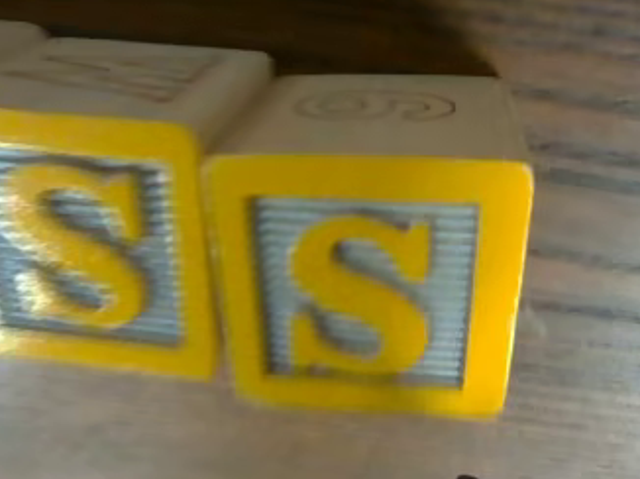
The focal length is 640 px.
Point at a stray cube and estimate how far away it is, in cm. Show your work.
Pixel: (368, 177)
Edges: (218, 247), (525, 247)
Apparent size = 525 - 218 = 307 px
Actual size ~ 3.0 cm
Distance from the camera = focal length * actual size / apparent size = 640 * 3.0 / 307 = 6.3 cm
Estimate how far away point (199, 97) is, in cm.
6.5
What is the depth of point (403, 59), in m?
0.082
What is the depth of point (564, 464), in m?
0.115
